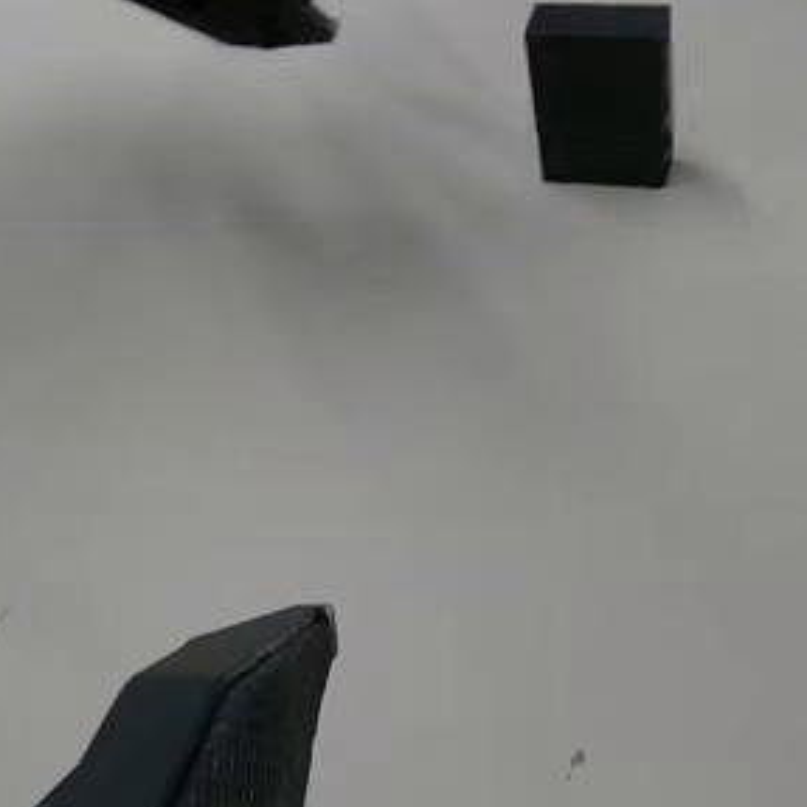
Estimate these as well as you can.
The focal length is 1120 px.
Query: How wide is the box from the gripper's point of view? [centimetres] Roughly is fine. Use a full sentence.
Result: Width-wise, the box comes in at 4 cm.
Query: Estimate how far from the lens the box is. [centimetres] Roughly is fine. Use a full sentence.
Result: The camera depth at the box is 34 cm.
